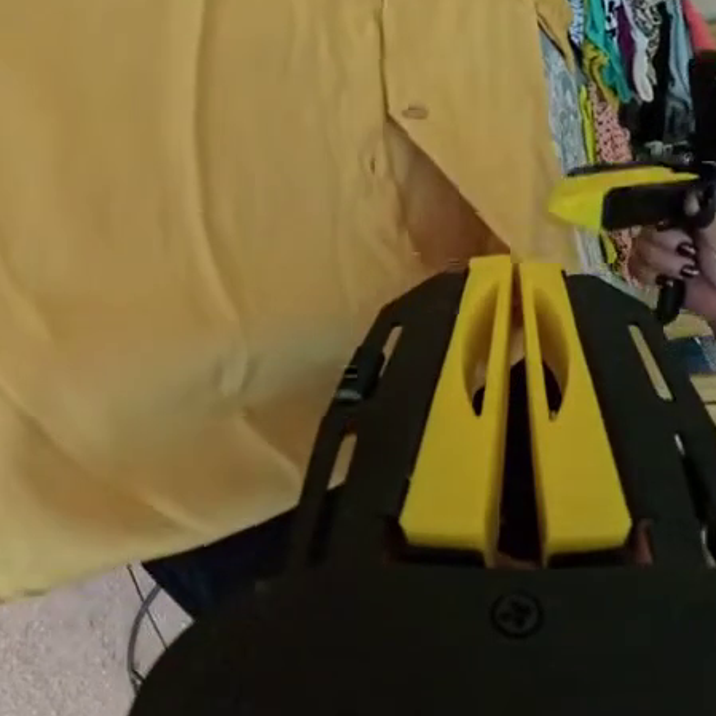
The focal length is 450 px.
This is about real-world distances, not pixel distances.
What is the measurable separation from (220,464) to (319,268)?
9.6 centimetres

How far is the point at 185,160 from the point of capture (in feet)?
0.551

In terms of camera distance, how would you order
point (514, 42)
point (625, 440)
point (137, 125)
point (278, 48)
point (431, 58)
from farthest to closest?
point (514, 42), point (431, 58), point (278, 48), point (137, 125), point (625, 440)

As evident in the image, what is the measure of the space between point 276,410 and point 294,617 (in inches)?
5.40

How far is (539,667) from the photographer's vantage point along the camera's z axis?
4.5 cm

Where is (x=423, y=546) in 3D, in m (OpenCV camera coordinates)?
(0.009, 0.030, 0.068)

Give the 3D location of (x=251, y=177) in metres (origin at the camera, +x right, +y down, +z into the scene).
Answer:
(-0.050, -0.075, 0.188)

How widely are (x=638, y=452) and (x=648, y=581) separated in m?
0.025

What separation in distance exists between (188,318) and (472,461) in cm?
13.1

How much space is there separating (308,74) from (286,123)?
0.130 feet

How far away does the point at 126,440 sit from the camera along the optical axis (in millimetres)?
157

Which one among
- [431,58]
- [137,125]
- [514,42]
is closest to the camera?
[137,125]

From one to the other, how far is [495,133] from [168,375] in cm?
35.9

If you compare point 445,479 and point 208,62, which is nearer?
point 445,479

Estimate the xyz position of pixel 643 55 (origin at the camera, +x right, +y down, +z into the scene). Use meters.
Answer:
(0.570, -0.646, 0.668)

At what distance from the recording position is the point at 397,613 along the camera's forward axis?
0.055 meters

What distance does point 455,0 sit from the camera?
334 millimetres

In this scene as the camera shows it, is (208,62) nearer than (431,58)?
Yes

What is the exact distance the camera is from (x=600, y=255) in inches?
28.36

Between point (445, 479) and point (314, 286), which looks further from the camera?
point (314, 286)

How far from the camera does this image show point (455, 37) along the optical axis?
1.092 ft

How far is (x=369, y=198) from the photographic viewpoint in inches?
9.53

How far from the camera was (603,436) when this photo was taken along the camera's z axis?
0.228ft
